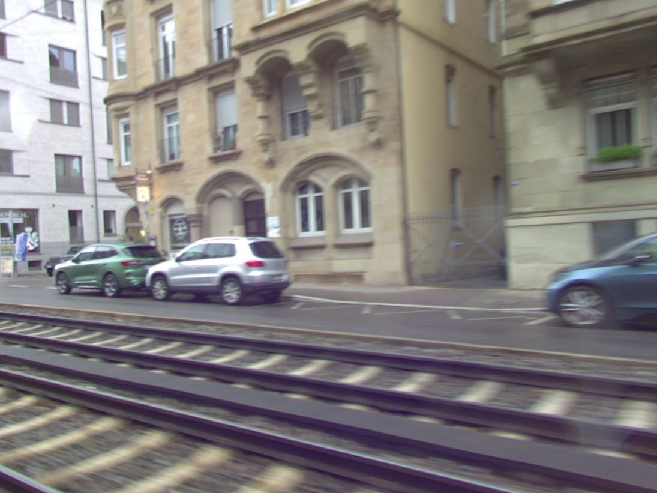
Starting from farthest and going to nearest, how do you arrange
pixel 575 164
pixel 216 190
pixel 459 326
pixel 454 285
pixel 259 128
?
pixel 216 190, pixel 259 128, pixel 454 285, pixel 575 164, pixel 459 326

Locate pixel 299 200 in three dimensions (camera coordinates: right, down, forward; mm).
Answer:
(-985, -1479, 19691)

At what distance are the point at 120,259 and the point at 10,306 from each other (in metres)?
3.33

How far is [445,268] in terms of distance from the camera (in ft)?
64.4

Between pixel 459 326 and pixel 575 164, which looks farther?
pixel 575 164

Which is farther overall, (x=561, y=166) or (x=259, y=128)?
(x=259, y=128)

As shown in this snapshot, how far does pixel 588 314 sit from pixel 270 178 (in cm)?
1145

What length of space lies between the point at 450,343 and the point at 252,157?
42.1ft

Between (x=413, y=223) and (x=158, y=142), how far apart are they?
1073 centimetres

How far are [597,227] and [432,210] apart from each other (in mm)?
5112

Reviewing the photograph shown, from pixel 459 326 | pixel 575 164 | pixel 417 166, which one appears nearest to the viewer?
pixel 459 326

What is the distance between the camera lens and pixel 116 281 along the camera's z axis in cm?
1686

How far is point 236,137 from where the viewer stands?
66.5 ft

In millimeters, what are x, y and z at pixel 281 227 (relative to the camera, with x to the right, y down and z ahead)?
(-1539, -598, 19496)

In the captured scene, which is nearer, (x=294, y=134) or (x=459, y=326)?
(x=459, y=326)

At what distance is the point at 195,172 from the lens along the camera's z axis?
21.5 meters

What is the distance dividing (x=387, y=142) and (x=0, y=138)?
27.6 meters

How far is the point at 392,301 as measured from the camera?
49.5 feet

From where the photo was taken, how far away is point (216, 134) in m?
21.1

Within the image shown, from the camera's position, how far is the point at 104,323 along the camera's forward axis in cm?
1086

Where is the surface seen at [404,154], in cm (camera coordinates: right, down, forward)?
(210, -254, 1763)

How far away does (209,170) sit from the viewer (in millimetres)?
21033

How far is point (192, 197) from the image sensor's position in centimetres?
2158
